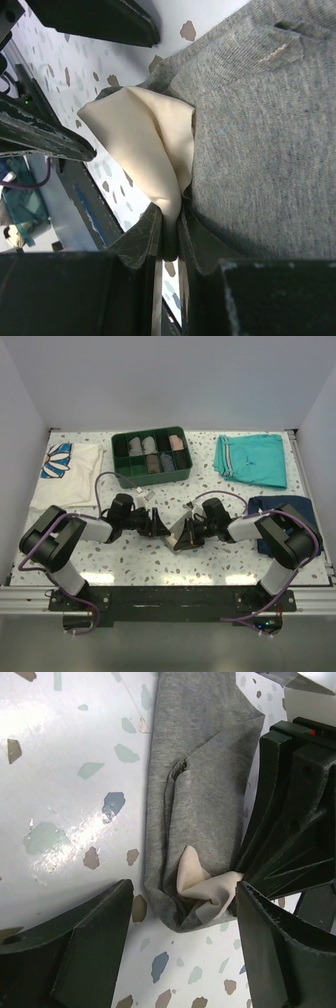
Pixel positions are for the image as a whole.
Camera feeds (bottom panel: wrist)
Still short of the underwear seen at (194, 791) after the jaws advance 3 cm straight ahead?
Yes.
